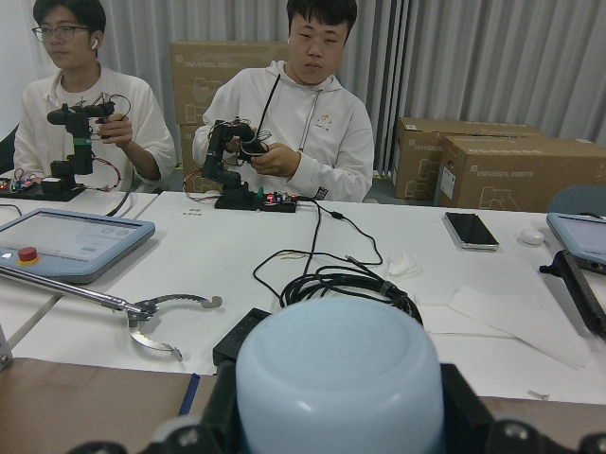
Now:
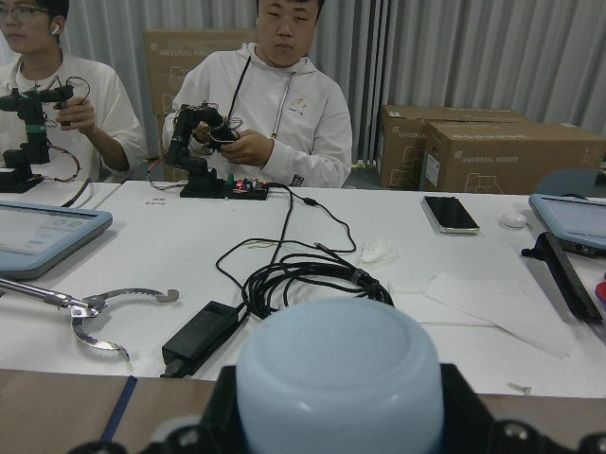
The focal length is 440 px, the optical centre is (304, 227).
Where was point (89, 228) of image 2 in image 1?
[136, 237]
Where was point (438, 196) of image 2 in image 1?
[459, 212]
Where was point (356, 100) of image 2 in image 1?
[373, 113]
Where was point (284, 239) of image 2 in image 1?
[315, 251]
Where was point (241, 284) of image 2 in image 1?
[278, 293]
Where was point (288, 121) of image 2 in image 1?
[314, 136]
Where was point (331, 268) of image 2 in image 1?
[362, 279]
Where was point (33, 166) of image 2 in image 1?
[77, 176]
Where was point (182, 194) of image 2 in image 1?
[216, 205]
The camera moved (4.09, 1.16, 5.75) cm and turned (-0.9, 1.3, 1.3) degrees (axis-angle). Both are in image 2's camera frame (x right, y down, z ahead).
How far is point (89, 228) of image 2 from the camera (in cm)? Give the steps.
In image 1: (136, 237)
Lens distortion: small
With the camera's turn undone = (136, 237) rotated by (0.9, -1.3, -1.3) degrees = (125, 234)
Parallax in x = 125 − 89 = 36 px
Pixels from centre = 125 − 304 = -179 px
Depth = (focal length × move right − pixels from centre × move ahead) / parallax = (440 × 4.09 − (-179) × 5.75) / 36 = (1799.6 − (-1029.25)) / 36 = 2828.85 / 36 = 78.6 cm
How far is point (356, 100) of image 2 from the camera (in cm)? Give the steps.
In image 1: (373, 113)
Lens distortion: small
With the camera's turn undone = (373, 113) rotated by (0.9, -1.3, -1.3) degrees = (360, 105)
Parallax in y = 105 − 100 = 5 px, too small to triangulate
Estimated depth ≈ 316.3 cm
